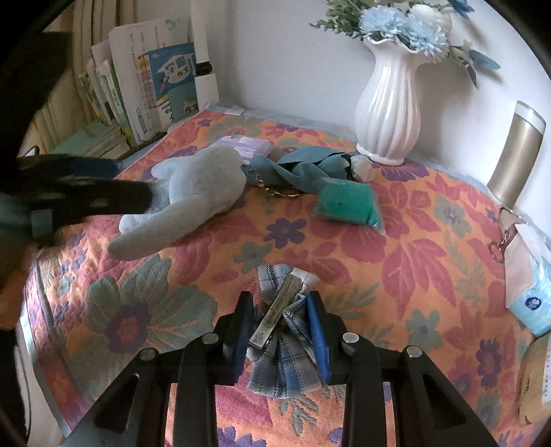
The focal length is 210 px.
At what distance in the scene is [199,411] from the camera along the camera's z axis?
41 millimetres

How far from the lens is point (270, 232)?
17.5 cm

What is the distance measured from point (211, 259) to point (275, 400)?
0.110 m

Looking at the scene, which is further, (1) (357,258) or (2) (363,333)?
(1) (357,258)

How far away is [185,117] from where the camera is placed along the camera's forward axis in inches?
16.28

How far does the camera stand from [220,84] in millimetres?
386

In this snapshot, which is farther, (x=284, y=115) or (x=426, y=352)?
(x=284, y=115)

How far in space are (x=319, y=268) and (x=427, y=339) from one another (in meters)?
0.097

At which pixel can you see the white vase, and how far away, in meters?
(391, 113), 0.191 meters

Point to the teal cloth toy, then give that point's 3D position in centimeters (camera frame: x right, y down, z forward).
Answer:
(323, 182), at (3.9, -5.3, 17.3)

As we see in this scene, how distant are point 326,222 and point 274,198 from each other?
5.7 centimetres

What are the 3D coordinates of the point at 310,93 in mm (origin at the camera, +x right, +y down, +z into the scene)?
(62, -289, 329)

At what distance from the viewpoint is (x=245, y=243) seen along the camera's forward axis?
0.550ft

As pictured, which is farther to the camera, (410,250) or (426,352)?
(410,250)

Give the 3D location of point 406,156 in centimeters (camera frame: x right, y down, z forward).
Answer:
(20.0, -13.7, 26.8)

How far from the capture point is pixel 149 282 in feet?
0.472

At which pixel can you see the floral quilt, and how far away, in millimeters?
(396, 261), 151 millimeters

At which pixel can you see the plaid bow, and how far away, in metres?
(284,338), 0.103 metres

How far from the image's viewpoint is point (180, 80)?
34.0cm

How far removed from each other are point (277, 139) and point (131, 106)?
1.095 feet

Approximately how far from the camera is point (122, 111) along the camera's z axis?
29.0 centimetres
